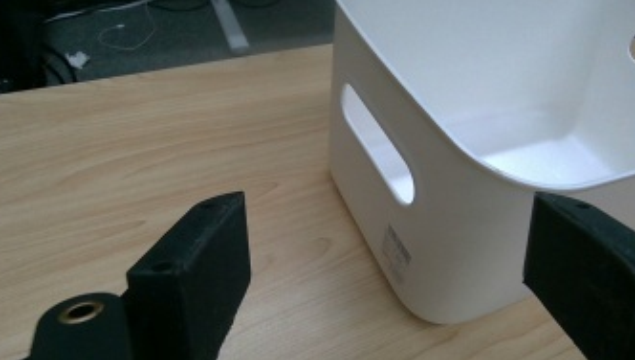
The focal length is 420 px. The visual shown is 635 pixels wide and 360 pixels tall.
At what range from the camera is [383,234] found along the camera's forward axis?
24.6cm

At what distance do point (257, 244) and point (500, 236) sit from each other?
173 mm

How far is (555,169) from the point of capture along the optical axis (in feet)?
1.149

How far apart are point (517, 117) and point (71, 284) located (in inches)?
15.18

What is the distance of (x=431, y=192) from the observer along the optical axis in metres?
0.179

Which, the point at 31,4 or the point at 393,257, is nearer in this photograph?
the point at 393,257

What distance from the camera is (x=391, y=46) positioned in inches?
11.42

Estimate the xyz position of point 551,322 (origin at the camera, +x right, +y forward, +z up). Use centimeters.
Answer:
(15.7, 26.2, -9.5)

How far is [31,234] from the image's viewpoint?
290mm

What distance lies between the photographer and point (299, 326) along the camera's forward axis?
10.05 inches

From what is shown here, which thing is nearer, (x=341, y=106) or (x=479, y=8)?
(x=341, y=106)

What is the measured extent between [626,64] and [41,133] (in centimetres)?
47.8

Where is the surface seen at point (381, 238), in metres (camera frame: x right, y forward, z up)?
(0.040, 0.251, -0.036)

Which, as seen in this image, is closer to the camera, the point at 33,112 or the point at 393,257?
the point at 393,257

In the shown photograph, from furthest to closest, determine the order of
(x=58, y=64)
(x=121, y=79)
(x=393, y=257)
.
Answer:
(x=58, y=64) → (x=121, y=79) → (x=393, y=257)

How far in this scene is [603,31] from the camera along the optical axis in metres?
0.331

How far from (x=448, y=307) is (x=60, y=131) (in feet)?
1.085

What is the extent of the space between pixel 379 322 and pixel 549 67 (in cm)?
27.6

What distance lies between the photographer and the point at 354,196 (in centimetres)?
28.1

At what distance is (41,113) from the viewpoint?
14.47 inches

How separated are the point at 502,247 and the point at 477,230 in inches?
0.71

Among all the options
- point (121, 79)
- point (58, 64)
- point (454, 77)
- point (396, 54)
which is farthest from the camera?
point (58, 64)

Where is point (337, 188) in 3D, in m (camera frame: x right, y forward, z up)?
(0.017, 0.331, -0.007)
